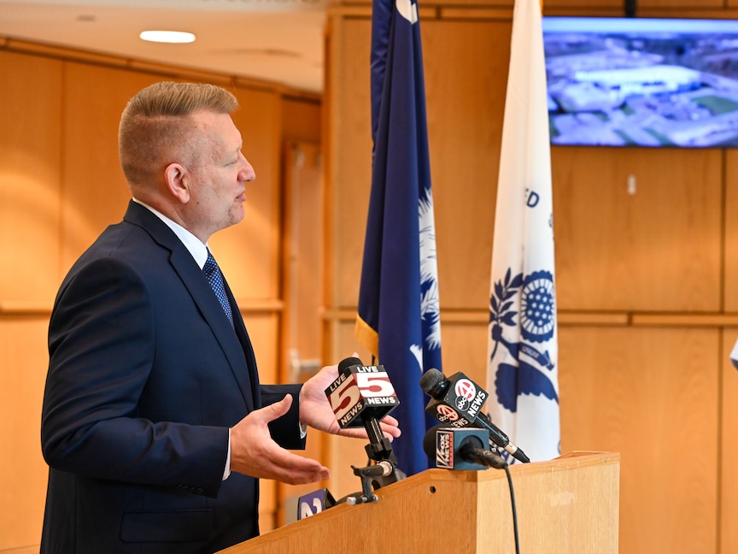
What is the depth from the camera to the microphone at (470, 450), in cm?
442.3
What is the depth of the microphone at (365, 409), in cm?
492.4
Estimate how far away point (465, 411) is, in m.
4.841
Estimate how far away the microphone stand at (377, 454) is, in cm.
479.4
